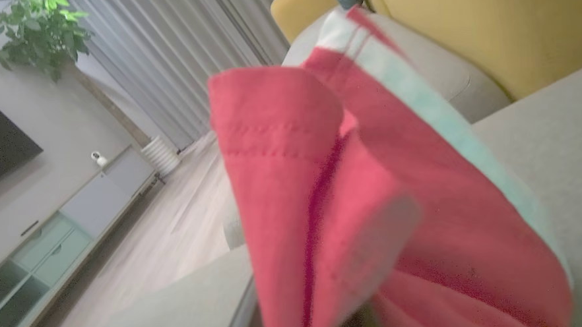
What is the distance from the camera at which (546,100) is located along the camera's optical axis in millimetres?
291

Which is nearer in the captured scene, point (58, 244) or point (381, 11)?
point (381, 11)

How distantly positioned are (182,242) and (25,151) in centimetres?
175.4

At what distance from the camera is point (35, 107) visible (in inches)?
113.64

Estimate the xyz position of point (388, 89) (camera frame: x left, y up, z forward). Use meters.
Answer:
(-0.037, 0.028, 0.126)

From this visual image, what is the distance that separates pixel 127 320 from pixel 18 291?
196.2cm

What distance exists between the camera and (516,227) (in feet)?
0.405

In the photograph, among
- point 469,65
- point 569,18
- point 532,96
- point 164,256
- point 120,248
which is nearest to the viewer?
point 532,96

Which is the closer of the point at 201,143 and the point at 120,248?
the point at 120,248

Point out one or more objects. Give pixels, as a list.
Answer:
- shorts (409,215)

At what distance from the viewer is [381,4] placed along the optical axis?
141.1cm

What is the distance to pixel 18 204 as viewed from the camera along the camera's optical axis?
2.366 m

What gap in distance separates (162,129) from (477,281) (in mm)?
4386

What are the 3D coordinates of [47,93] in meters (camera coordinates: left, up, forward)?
(2.226, 0.637, 3.057)

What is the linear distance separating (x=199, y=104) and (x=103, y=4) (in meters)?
1.378

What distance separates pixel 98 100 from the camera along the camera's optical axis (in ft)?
10.699

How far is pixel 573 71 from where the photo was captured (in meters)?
0.391

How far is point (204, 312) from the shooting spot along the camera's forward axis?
35.2 cm
